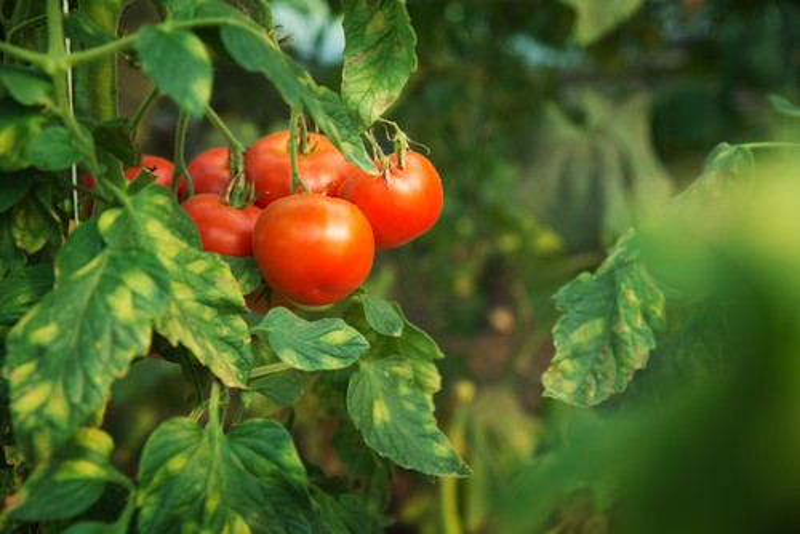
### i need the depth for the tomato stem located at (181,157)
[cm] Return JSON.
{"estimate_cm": 93.2}

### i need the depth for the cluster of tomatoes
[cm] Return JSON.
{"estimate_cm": 86.8}

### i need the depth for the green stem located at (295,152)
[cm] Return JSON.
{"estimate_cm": 89.7}

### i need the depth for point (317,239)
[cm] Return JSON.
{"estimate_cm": 86.0}

